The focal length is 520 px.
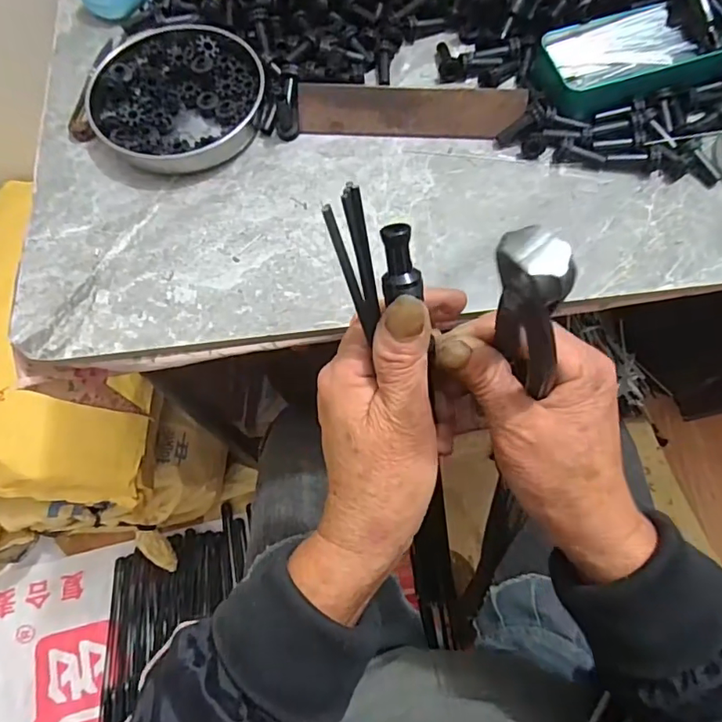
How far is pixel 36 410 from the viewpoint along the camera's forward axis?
0.804 metres

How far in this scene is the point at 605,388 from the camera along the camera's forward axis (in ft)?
0.745

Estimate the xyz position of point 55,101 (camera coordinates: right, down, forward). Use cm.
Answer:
(-27.1, -23.0, 45.8)

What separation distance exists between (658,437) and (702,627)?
1028 mm

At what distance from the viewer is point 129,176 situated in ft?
1.393

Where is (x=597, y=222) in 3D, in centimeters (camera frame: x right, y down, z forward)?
(18.0, -10.6, 39.4)

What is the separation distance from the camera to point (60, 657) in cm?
99.6

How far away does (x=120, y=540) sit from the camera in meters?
1.060

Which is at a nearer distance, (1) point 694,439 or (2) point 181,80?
(2) point 181,80

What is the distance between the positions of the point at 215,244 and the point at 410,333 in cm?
23.3

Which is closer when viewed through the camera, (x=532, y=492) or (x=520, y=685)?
(x=532, y=492)

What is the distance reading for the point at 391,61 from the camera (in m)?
0.459

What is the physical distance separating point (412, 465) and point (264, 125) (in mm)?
334

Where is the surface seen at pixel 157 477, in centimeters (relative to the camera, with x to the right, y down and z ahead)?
(-35.5, 20.2, 89.9)

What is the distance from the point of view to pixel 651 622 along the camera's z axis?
9.08 inches

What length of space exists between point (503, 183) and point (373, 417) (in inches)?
10.64

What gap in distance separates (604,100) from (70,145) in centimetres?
44.8

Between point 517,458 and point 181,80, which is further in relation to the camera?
point 181,80

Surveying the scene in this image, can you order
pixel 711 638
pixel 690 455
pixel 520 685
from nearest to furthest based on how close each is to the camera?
pixel 711 638 → pixel 520 685 → pixel 690 455

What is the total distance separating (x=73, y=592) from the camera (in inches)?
40.73

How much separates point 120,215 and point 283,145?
143 mm

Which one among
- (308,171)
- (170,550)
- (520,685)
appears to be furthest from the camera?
(170,550)

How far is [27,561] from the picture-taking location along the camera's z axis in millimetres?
1047
